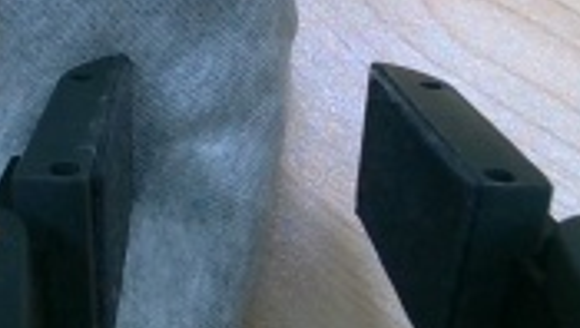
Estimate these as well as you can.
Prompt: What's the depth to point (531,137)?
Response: 5.1 in.

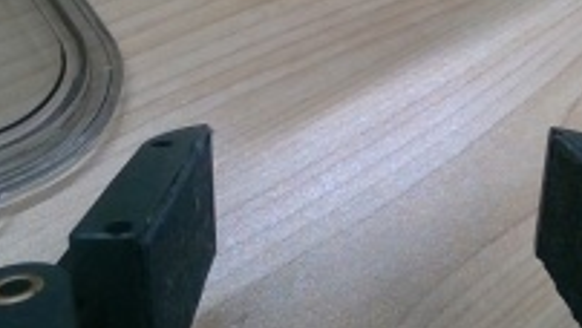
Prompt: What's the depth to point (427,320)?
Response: 4.6 in.

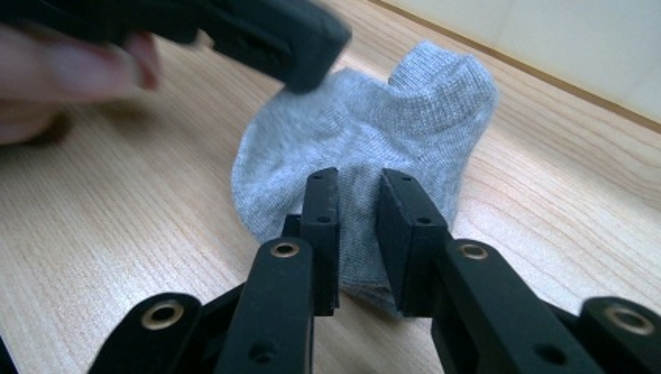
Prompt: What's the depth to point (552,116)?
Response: 5.7 in.

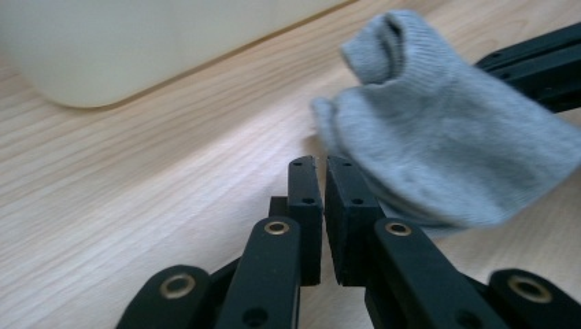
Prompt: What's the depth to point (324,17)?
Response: 7.7 in.

